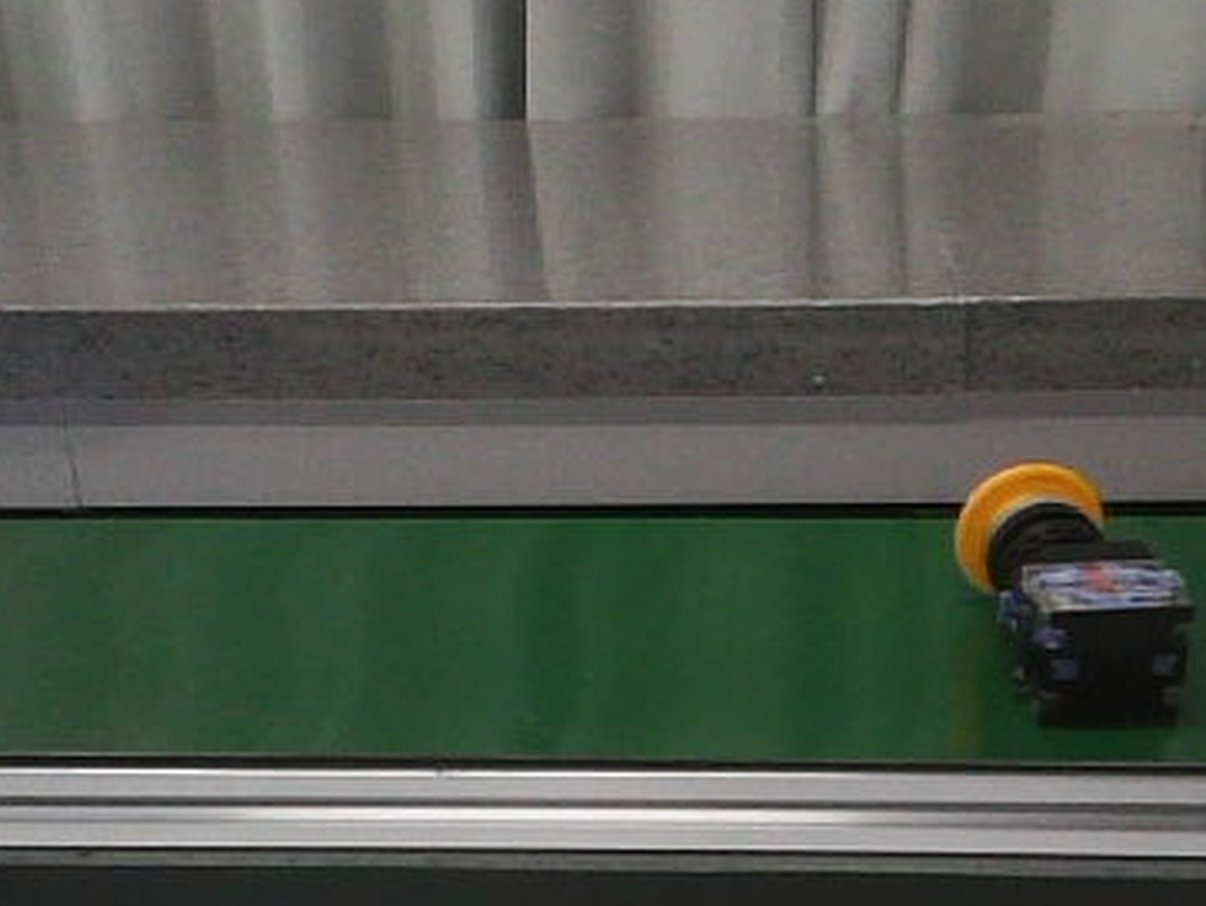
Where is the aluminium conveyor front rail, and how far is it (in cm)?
(178, 814), 36.9 cm
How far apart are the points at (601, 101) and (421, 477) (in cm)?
64.0
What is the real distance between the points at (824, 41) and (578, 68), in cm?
18.4
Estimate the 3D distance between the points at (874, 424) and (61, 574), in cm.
34.4
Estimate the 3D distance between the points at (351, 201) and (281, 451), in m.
0.65
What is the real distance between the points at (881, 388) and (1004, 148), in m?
0.67
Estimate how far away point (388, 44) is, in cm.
129.4
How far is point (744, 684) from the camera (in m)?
0.39
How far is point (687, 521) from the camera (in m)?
0.48
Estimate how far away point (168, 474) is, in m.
0.70
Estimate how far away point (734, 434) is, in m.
0.69
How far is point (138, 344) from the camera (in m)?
0.66
